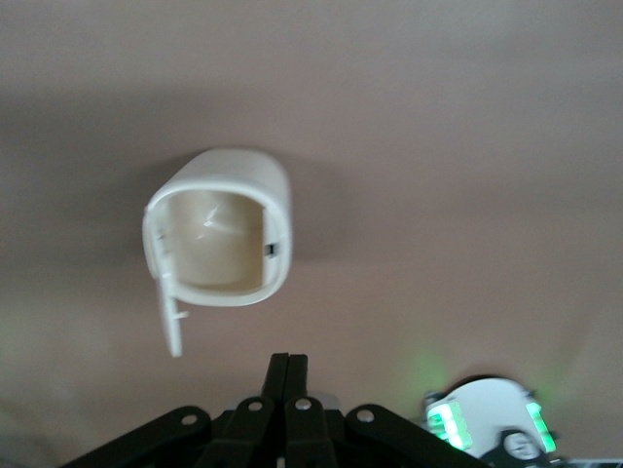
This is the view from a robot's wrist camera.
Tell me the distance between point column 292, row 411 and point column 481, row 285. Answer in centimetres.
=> 49.7cm.
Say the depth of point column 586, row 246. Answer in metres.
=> 0.510m.
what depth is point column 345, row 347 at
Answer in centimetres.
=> 59.3cm.
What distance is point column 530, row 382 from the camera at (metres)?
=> 0.640m.
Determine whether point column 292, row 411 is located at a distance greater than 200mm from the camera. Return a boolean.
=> False
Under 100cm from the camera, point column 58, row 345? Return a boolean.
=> True
